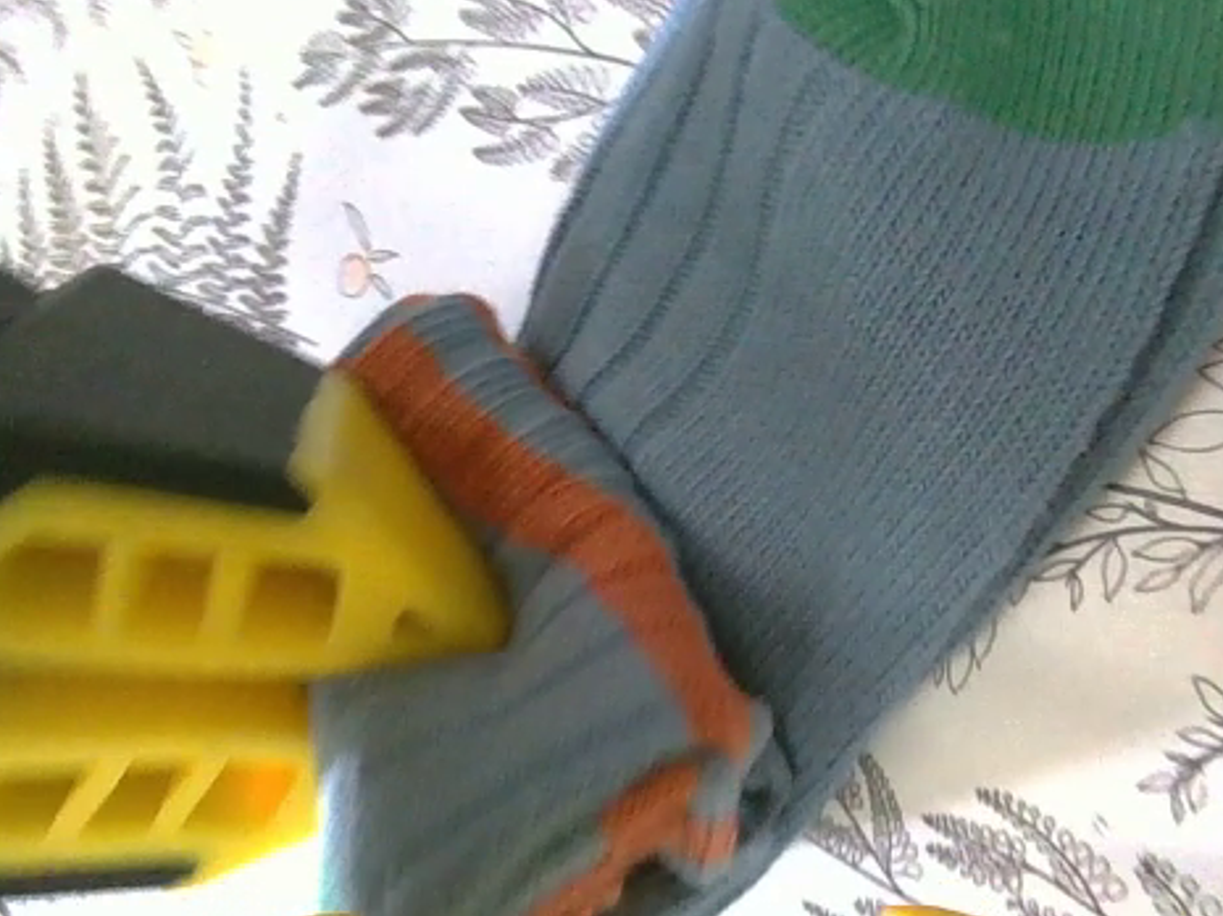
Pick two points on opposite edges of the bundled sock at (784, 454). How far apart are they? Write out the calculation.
Actual size ≈ 7.6 cm
Endpoints: (548, 248), (976, 622)
Size in pixels = √((976 − 548)² + (622 − 248)²) = 568 px
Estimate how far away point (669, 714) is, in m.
0.10
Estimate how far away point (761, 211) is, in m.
0.12
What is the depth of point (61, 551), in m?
0.10
